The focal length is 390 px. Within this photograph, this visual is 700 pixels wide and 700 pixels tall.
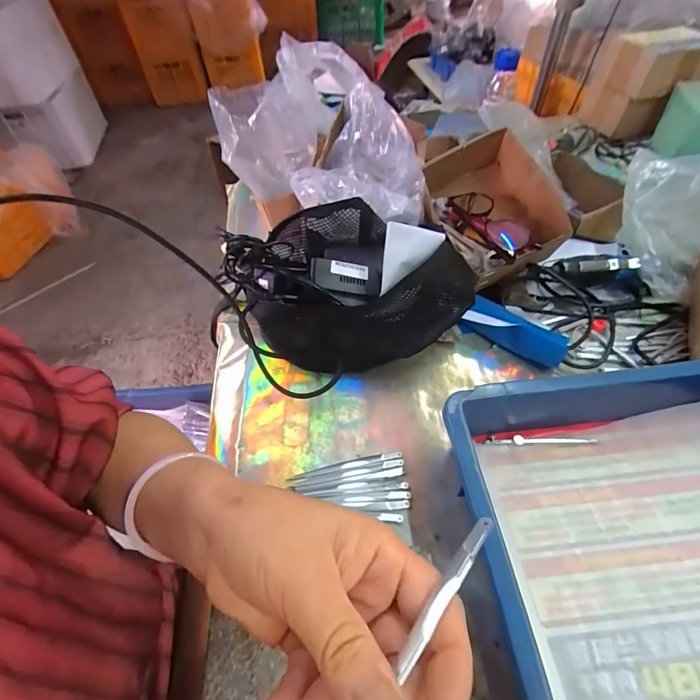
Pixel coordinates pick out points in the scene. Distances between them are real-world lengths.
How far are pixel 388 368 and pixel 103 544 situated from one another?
0.965 ft

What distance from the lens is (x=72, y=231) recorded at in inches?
67.53

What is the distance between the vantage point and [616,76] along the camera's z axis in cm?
70.8

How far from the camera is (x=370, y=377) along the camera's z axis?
0.429 meters

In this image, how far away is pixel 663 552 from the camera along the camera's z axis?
1.004ft

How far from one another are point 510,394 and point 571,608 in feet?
0.532

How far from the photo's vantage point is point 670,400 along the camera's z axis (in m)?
0.355

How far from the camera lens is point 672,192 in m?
0.479

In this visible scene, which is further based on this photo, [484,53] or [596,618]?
[484,53]

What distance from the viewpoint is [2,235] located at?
1467mm

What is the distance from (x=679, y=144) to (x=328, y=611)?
0.833 metres

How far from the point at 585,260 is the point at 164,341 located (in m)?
1.150

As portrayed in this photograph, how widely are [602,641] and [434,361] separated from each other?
0.264 m

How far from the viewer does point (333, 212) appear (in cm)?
41.9

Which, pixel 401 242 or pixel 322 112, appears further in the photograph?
pixel 322 112

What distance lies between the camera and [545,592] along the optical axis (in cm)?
29.4

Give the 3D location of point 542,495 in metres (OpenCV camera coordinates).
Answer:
(0.168, 0.127, 0.336)

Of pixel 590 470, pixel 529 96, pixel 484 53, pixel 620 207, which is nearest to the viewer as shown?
pixel 590 470

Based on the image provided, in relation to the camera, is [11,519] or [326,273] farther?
[326,273]

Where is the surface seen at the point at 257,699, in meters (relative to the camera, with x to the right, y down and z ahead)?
(-0.054, 0.204, 0.226)

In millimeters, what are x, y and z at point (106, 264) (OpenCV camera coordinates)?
(-1017, -358, 1610)

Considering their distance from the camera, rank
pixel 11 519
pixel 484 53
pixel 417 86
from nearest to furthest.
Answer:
pixel 11 519
pixel 484 53
pixel 417 86

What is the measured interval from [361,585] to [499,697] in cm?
19.1
